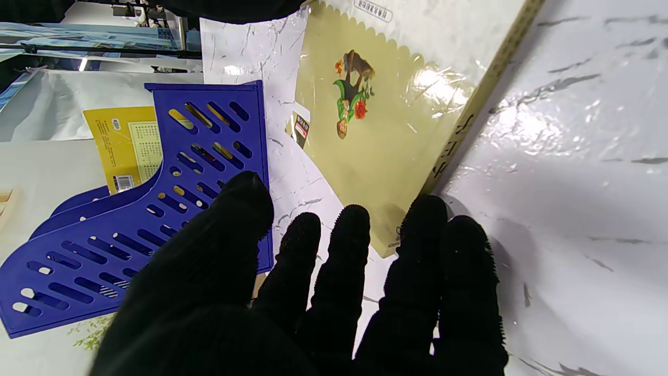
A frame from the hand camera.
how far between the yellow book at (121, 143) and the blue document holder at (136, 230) 0.162 meters
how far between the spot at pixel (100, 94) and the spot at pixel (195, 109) 2.618 meters
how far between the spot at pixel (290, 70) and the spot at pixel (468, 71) 0.194 meters
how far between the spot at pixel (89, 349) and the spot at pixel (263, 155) 0.480 meters
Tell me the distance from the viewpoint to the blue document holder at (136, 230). 0.331 meters
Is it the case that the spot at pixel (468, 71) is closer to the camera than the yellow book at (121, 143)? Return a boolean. True
